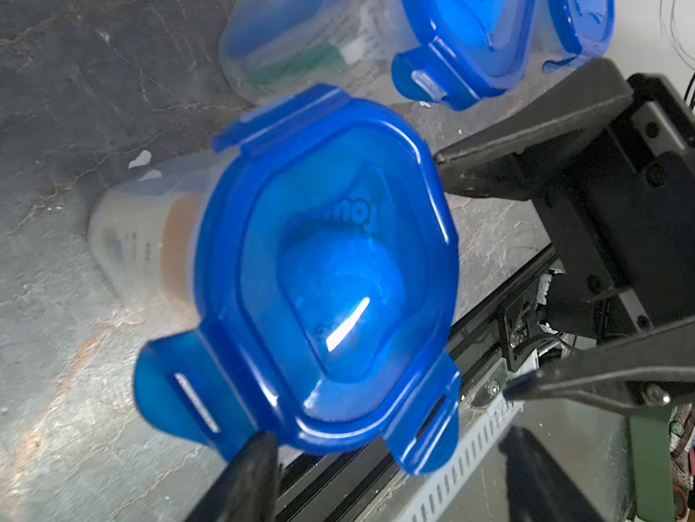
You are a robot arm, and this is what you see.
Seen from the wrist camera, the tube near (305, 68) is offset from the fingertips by 37 mm to the left.
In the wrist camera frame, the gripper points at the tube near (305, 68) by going up.
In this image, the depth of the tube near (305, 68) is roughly 194 mm.
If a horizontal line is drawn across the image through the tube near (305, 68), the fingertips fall below it.
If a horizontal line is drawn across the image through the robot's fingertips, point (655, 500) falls below it.
